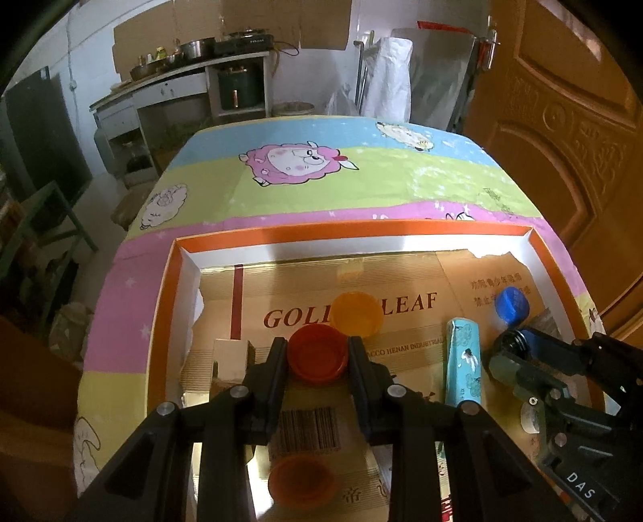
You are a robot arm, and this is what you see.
sensor-to-surface at (305, 187) distance: 222 millimetres
measured depth of the surface at (353, 81): 1330 millimetres
the surface at (367, 187) to the surface at (204, 83) dist: 1361 millimetres
the surface at (204, 83) camera depth: 904 millimetres
est. distance the surface at (164, 381) to the surface at (305, 187): 197 millimetres
the surface at (207, 396) camera distance: 109 millimetres
less depth (the surface at (367, 187) vs the surface at (164, 381)): the surface at (164, 381)
